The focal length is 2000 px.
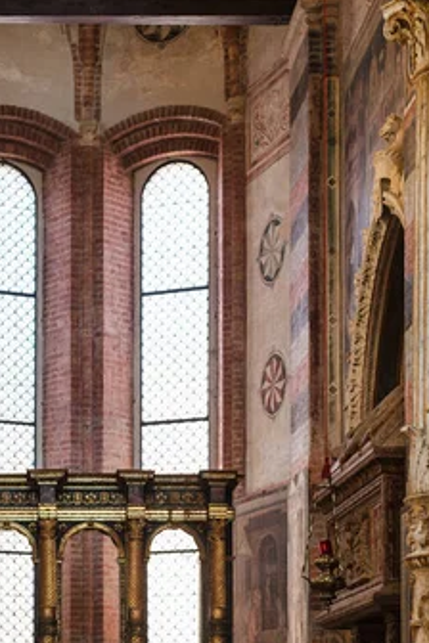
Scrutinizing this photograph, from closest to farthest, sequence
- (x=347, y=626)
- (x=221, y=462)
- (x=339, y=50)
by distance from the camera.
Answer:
(x=347, y=626), (x=339, y=50), (x=221, y=462)

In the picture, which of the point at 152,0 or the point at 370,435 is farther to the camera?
the point at 152,0

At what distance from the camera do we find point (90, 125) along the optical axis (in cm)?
2723

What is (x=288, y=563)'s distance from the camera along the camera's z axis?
2252 centimetres

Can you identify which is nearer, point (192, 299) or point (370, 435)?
point (370, 435)

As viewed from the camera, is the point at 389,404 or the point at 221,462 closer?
the point at 389,404

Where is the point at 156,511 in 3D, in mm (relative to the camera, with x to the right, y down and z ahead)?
(-659, 2152, 22567)

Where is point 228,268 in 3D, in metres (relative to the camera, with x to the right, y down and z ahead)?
(0.19, -0.68, 26.10)

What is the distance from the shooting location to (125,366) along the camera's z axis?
88.7 ft

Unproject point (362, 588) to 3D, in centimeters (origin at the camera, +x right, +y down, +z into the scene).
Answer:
(106, 190, 1423)

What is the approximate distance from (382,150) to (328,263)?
3.22 metres

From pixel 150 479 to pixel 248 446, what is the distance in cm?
302

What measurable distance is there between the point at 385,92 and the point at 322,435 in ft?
13.7

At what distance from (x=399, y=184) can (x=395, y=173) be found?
13cm

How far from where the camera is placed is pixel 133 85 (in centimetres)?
2740

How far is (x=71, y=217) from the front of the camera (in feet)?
88.9

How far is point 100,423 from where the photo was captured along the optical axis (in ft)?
86.9

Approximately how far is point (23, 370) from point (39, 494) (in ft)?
15.8

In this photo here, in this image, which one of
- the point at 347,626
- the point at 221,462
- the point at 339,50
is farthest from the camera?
the point at 221,462

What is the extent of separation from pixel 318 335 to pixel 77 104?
7.70 metres

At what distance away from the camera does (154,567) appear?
84.5 feet

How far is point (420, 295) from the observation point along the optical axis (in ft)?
39.8

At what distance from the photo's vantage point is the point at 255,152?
25808 millimetres
